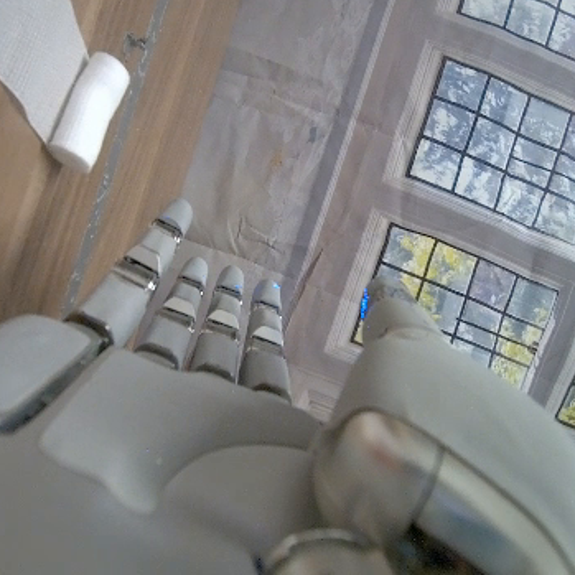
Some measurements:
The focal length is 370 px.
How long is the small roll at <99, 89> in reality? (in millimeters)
56 millimeters.

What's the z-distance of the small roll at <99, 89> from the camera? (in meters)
0.185 meters.

